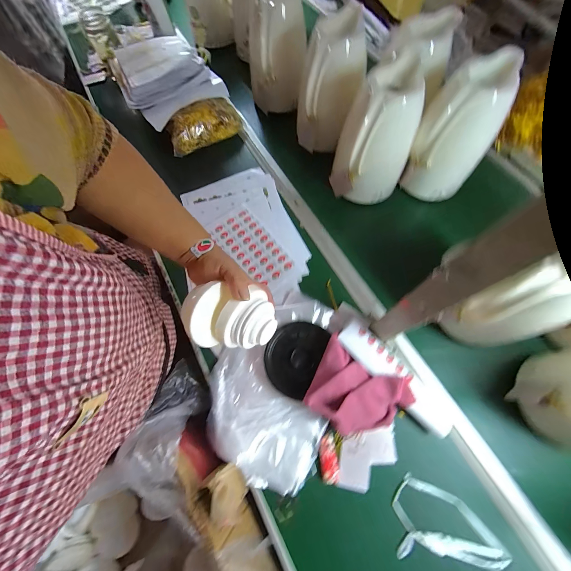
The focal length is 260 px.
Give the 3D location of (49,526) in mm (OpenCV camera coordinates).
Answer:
(-208, 213, 225)

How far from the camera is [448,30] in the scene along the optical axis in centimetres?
51.3

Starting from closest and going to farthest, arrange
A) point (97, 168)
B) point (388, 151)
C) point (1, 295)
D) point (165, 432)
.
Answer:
point (1, 295)
point (97, 168)
point (165, 432)
point (388, 151)

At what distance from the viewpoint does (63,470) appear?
222 mm

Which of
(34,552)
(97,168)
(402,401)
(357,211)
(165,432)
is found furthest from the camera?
(357,211)

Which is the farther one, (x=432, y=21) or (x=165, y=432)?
(x=432, y=21)

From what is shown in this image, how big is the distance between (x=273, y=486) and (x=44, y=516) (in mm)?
303

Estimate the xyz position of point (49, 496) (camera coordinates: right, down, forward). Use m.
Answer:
(-0.198, 0.177, 0.215)

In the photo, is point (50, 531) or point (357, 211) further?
point (357, 211)

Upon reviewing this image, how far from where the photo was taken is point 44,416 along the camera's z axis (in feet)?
0.588

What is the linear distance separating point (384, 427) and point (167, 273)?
0.532 metres

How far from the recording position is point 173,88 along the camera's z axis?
0.638 m

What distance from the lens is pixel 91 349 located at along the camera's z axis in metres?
0.225

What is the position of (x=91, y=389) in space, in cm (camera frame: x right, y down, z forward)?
(-16.8, 9.0, 22.1)

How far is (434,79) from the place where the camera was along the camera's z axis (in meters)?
0.533

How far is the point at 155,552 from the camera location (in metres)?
0.575

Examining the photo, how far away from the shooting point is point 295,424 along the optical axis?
43.9cm

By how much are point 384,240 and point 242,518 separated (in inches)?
26.67

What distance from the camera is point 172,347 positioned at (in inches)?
19.11

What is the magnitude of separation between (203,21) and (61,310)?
1.068 meters

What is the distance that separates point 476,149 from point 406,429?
1.867 feet

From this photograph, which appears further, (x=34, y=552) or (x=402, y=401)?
(x=402, y=401)

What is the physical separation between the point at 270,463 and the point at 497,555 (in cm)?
36.5
